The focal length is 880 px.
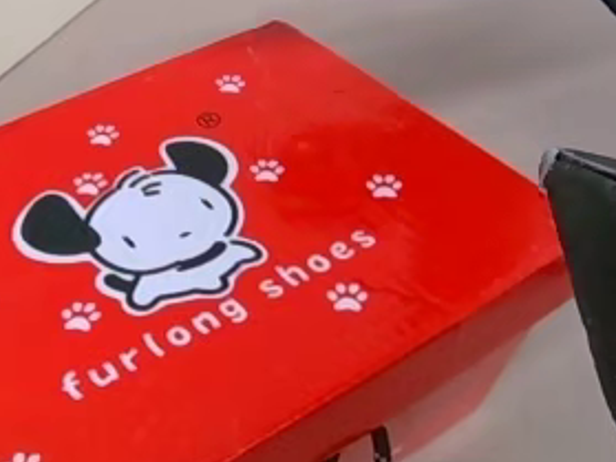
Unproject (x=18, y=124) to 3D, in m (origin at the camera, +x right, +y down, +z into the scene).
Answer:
(-0.100, -0.037, 0.288)

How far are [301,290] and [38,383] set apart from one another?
0.259ft

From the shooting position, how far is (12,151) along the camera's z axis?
0.28 m

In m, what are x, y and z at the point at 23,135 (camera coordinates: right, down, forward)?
(-0.097, -0.032, 0.285)

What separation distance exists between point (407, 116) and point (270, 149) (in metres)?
0.05

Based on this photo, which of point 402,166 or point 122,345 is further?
point 402,166

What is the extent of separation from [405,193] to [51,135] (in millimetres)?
119

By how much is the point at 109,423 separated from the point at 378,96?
6.07 inches

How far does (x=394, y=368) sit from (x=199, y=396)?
55mm

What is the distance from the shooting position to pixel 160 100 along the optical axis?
0.993 ft

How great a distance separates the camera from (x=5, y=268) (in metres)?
0.25

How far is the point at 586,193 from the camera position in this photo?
0.10 metres

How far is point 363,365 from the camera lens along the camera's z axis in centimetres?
24.5

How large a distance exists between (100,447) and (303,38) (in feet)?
0.58

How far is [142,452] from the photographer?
0.729ft

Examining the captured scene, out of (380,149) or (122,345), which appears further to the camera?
(380,149)

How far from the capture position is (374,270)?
10.46 inches

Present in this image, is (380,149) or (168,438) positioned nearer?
(168,438)

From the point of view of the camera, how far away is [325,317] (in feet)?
0.83

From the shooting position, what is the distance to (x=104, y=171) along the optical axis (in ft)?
0.92

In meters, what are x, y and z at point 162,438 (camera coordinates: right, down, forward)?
(-0.038, 0.053, 0.225)
